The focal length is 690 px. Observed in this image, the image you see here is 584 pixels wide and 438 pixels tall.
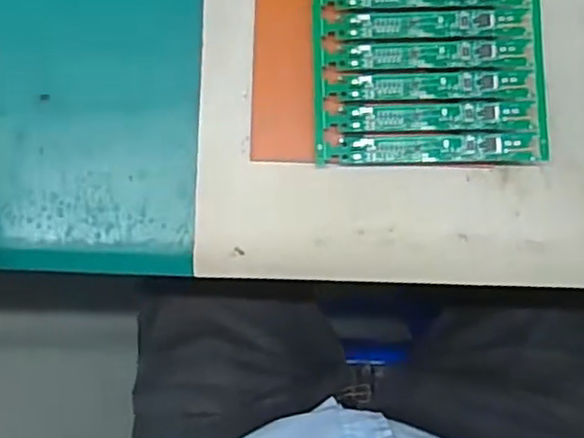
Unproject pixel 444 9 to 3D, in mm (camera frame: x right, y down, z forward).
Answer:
(82, -113, 365)

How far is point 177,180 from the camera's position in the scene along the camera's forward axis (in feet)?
1.22

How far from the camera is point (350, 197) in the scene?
1.217 ft

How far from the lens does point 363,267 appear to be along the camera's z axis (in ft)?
1.22

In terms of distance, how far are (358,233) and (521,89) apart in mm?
115

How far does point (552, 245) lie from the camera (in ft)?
1.22

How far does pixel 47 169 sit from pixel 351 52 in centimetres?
17.4

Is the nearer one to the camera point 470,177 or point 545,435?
point 470,177

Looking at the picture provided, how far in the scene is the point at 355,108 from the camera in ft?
1.20

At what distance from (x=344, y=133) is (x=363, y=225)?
5.0 centimetres

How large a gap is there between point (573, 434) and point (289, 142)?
0.38 metres

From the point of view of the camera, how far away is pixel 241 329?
0.57 metres

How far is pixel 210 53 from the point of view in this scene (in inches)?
14.58

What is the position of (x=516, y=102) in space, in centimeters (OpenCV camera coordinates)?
(11.9, -6.2, 36.1)

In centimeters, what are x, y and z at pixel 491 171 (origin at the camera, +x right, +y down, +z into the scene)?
(10.9, -2.7, 37.3)

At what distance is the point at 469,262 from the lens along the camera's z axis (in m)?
0.37

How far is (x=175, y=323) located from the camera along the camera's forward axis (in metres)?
0.57

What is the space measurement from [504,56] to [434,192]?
8.1 centimetres

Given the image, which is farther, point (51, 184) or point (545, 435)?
point (545, 435)

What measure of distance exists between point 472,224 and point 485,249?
0.049ft
